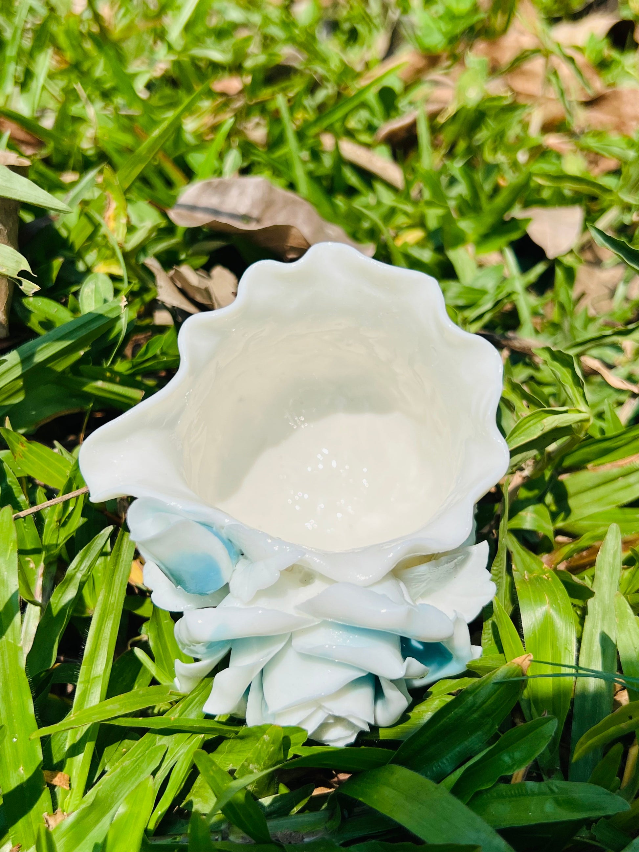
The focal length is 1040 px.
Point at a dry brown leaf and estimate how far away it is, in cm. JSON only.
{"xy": [257, 215], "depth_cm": 31.4}
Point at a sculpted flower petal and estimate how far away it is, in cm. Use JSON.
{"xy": [377, 612], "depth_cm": 22.1}
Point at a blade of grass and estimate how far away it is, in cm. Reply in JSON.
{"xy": [95, 669], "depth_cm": 25.5}
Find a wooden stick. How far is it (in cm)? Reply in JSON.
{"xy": [52, 503], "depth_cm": 26.9}
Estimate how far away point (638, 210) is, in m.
0.353
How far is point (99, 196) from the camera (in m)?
0.322
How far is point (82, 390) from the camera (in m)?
0.294
